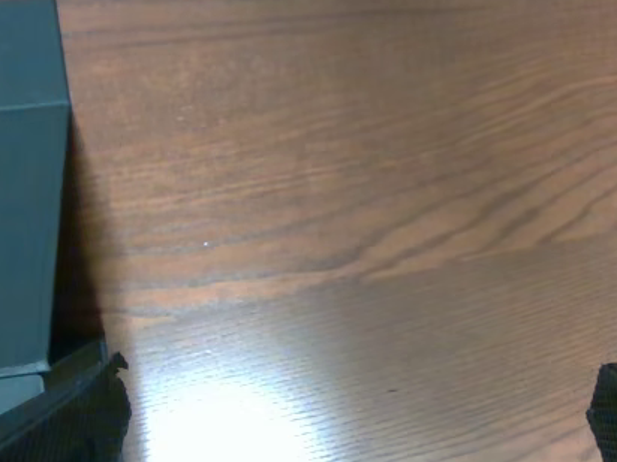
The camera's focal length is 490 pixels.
Question: Which of the spot at x=610, y=446 and the spot at x=610, y=112 is at the front, depth-wise?
Answer: spot at x=610, y=446

Question: Tell me the distance from the viewpoint to the spot at x=536, y=30. In mm, please. Leave out the unit.
Answer: 367

Question: What distance is the spot at x=246, y=362 from the camera at (mm)? Leave out the unit.
Answer: 365

Question: Looking at this photo, what's the depth of the spot at x=237, y=114 (mm)? Leave out the unit.
Answer: 361

Question: Estimate depth: the spot at x=279, y=207. In mm, please. Leave out the unit.
Answer: 363

Question: Tell me the distance from the camera to the spot at x=436, y=229. In mm, please. Leave out the unit.
Answer: 367

Question: Distance, the spot at x=436, y=229 to the spot at x=536, y=30 (mm)? Leave out the unit.
Answer: 179

